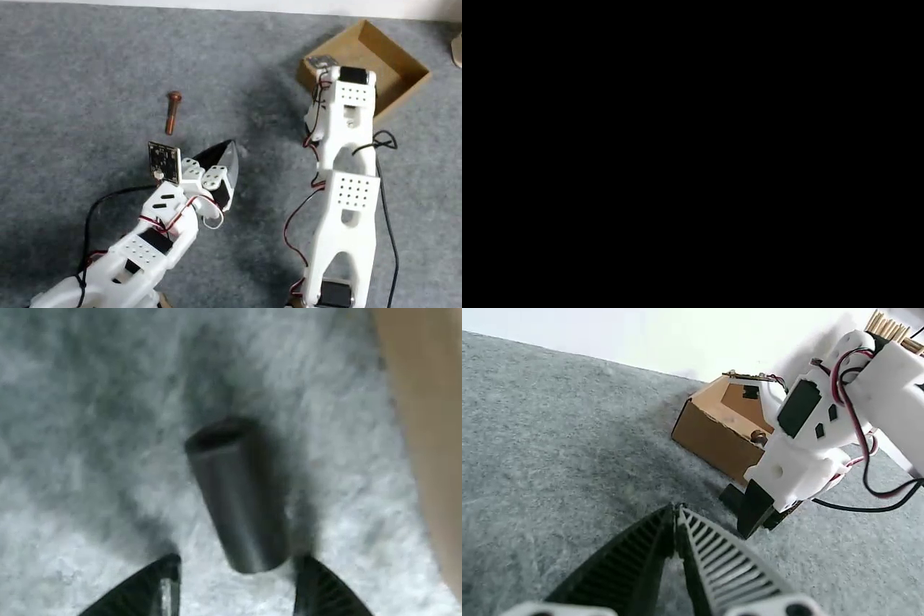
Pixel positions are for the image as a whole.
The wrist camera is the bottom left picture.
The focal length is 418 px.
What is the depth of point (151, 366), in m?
0.095
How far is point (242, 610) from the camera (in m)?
0.126
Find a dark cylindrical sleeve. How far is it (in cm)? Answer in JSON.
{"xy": [235, 494], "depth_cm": 9.2}
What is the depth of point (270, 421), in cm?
9.9
